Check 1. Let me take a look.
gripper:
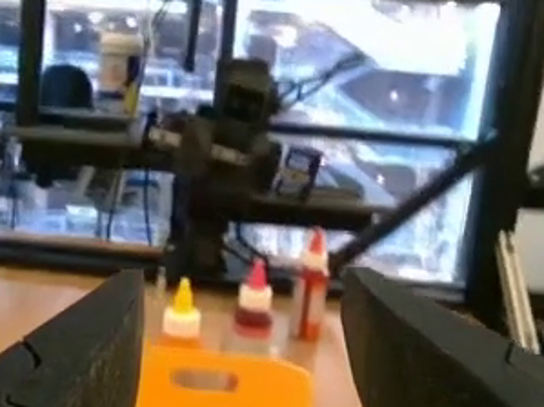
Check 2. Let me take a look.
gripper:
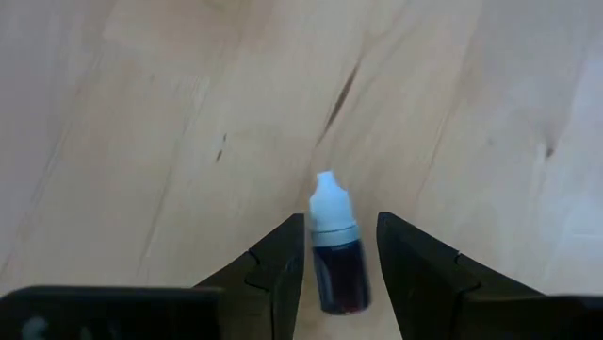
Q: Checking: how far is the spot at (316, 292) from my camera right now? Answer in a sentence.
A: From the viewpoint of this photo, the spot at (316, 292) is 0.4 ft away.
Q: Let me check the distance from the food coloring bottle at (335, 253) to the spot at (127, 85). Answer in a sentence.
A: The direct distance between the food coloring bottle at (335, 253) and the spot at (127, 85) works out to 0.3 ft.
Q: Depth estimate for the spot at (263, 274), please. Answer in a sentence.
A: The distance between the lens and the spot at (263, 274) is 0.2 ft.
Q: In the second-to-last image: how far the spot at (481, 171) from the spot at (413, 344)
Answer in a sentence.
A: The spot at (481, 171) and the spot at (413, 344) are 2.4 ft apart.
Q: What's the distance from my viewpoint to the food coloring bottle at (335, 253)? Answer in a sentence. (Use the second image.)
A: The food coloring bottle at (335, 253) sits 0.3 ft from the camera.
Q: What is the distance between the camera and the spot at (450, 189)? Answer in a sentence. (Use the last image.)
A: The z-distance from the camera to the spot at (450, 189) is 0.4 ft.
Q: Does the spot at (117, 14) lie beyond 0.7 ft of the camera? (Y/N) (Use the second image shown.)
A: N
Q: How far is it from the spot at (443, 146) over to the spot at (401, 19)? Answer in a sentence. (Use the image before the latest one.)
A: The estimated distance from the spot at (401, 19) to the spot at (443, 146) is 2.4 ft.
